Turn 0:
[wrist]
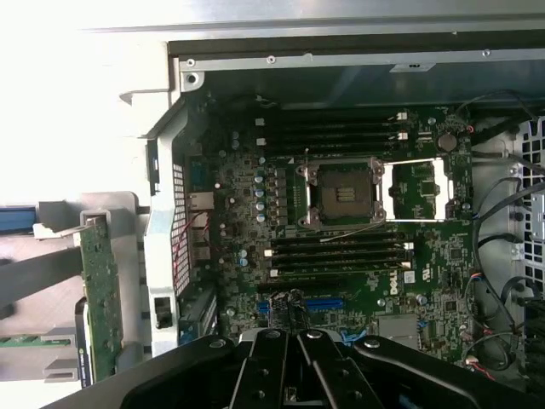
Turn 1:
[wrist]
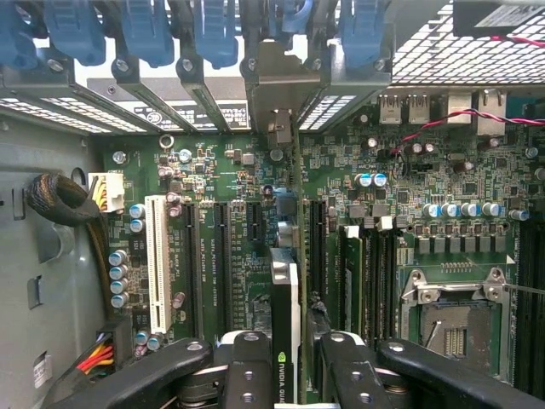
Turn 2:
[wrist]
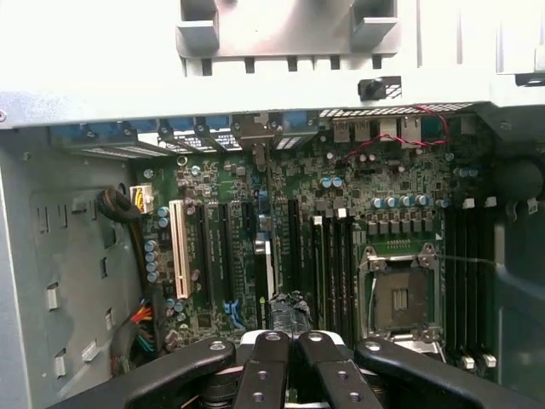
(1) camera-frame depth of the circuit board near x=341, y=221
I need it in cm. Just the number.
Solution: 29.9
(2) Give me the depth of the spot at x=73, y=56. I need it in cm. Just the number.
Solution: 29.8
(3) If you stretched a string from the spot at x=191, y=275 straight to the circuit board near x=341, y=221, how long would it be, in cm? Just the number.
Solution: 14.2
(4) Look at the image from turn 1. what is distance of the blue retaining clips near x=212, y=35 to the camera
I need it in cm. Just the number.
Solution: 9.3
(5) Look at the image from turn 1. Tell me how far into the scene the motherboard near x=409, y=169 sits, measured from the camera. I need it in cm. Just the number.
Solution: 21.9
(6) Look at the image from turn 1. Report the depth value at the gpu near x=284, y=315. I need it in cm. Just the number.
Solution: 12.9
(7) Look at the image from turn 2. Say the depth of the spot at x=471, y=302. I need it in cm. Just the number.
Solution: 31.3
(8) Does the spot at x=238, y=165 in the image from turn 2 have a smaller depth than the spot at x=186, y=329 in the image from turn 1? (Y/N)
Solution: N.
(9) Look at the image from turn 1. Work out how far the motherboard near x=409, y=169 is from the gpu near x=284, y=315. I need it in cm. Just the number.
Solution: 14.0
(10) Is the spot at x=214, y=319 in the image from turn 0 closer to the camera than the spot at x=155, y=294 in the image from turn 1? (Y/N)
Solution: N.
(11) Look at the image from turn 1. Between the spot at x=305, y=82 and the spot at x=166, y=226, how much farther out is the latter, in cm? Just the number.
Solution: 10.6
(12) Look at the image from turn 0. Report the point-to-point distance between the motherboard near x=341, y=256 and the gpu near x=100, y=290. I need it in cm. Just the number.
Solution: 24.2
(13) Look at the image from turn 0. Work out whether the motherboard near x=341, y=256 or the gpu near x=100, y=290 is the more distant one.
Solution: motherboard
